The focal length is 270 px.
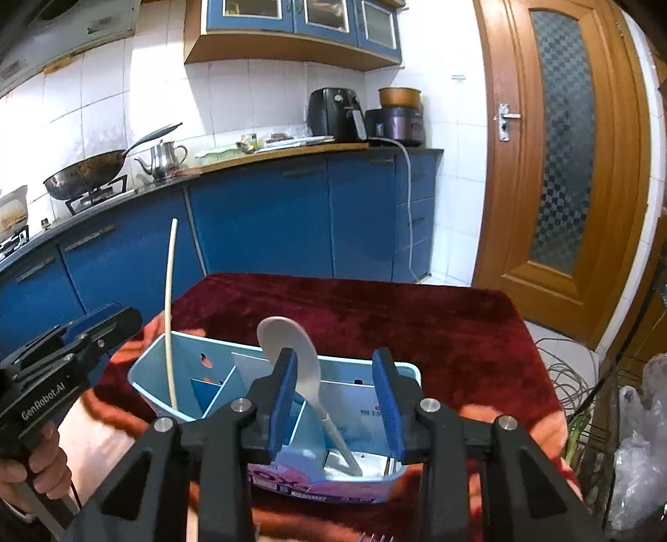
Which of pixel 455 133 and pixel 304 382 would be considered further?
pixel 455 133

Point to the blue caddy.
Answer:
[367, 375]

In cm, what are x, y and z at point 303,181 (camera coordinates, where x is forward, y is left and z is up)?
(81.9, 9.6, 28.6)

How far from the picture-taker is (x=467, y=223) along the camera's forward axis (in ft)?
4.315

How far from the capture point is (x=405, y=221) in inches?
49.79

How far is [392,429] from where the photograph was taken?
2.86 inches

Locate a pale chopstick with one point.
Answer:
[168,304]

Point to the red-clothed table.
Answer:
(441, 334)

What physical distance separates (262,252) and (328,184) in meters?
0.324

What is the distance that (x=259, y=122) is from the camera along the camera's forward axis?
1105 millimetres

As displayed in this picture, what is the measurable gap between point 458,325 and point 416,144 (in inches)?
46.62

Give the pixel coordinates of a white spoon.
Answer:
[304, 377]

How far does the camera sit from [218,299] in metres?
0.410

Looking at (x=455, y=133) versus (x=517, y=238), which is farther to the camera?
(x=455, y=133)

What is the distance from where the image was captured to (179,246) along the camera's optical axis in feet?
2.042

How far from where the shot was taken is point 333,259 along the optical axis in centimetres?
102.3

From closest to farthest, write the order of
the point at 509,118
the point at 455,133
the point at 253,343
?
the point at 253,343 → the point at 509,118 → the point at 455,133

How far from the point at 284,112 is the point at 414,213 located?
0.838 m

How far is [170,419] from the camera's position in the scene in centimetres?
6.2

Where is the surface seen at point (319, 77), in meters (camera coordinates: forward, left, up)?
(1.199, 0.075, 1.080)

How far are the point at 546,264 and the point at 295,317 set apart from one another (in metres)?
1.246
